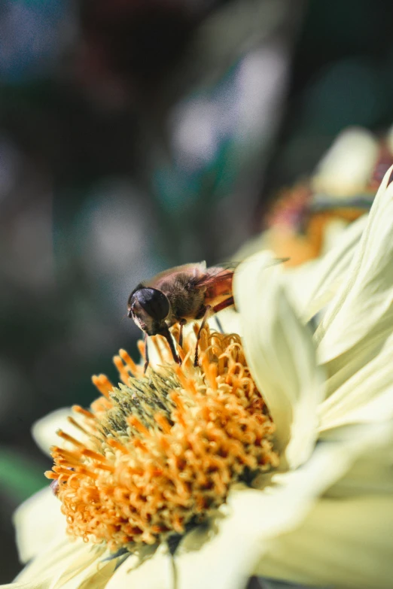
Q: the depth at the insect on flower at (x=180, y=300), in inches?
A: 3.4 inches
Q: So how far away from us is the cream-colored petal at (x=278, y=354) in this picture, in inches?
A: 2.7 inches
Q: Find the depth of the flower disc florets at (x=162, y=446). Give it in inches.
A: 3.0 inches
Q: How far off is point (x=172, y=384) from whoever took this picture, in inches?
A: 3.2 inches
Q: I'd like the distance from the camera to point (x=357, y=505). Give it in inches.
A: 2.7 inches
Q: For this image, determine the depth of point (x=386, y=234). Give it in inches.
A: 2.8 inches
Q: Please report the distance between the lens and point (x=283, y=321). Give it in inches.
A: 2.7 inches
